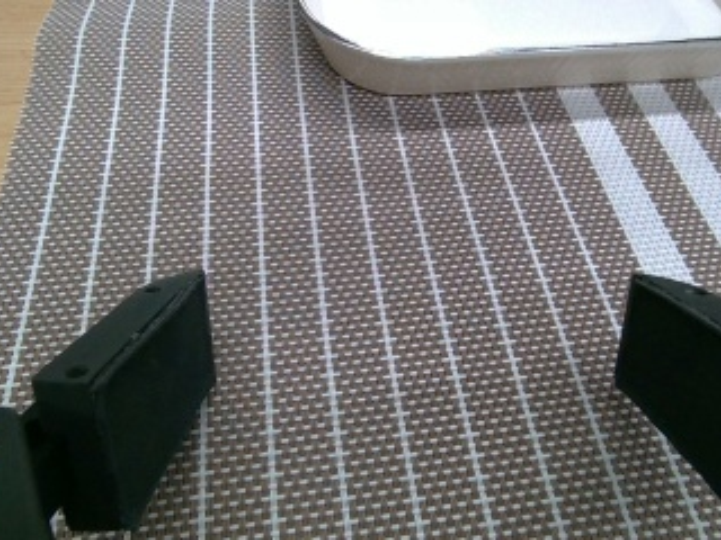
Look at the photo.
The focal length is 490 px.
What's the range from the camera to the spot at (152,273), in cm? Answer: It's roughly 11.2 cm from the lens.
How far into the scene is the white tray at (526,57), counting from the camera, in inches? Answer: Around 5.0 in.
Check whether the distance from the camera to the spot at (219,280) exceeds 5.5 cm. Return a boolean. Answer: True
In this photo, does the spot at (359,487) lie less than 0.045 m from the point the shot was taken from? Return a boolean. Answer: False
